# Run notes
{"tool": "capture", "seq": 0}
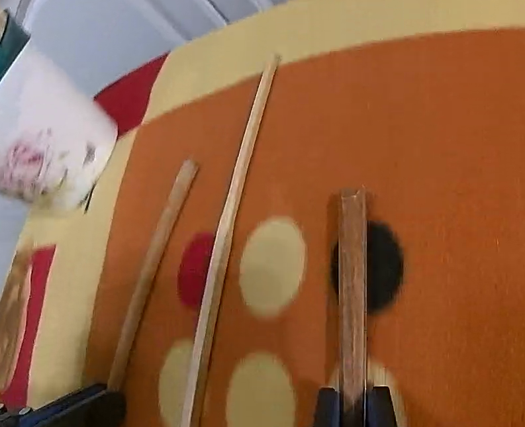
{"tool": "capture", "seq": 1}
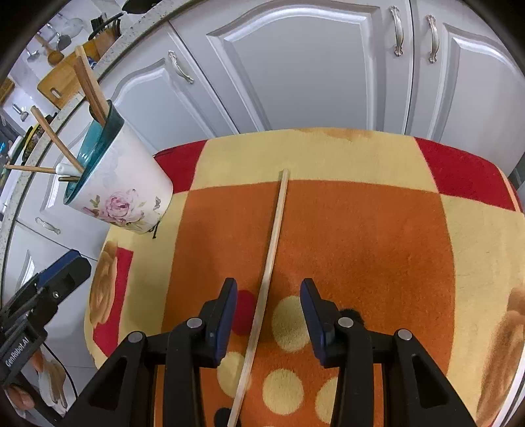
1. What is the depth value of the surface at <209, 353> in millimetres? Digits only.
64
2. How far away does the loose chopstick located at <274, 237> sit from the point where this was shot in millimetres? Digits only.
162
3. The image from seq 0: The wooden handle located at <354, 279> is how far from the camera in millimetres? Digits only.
134
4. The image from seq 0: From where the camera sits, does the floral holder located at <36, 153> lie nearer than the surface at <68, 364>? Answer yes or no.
No
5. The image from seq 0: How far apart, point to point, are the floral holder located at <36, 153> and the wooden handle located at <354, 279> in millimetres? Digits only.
236
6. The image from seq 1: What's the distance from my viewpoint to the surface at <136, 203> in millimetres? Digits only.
189
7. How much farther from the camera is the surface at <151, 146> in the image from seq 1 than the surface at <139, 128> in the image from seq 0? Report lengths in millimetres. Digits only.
355
